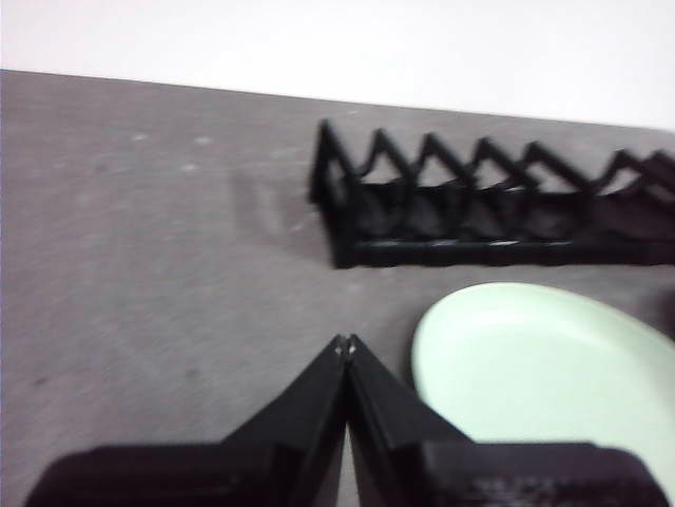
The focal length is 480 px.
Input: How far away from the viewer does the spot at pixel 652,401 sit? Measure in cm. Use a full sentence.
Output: The camera is separated from the spot at pixel 652,401 by 30.9 cm.
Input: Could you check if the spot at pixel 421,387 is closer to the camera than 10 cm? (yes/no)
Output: No.
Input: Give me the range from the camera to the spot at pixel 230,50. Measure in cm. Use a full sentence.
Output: The camera is separated from the spot at pixel 230,50 by 66.5 cm.
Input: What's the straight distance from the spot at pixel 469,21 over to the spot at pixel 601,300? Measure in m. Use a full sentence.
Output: Between the spot at pixel 469,21 and the spot at pixel 601,300, the distance is 0.527 m.
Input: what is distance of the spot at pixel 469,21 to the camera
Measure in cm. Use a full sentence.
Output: The spot at pixel 469,21 has a depth from the camera of 74.6 cm.
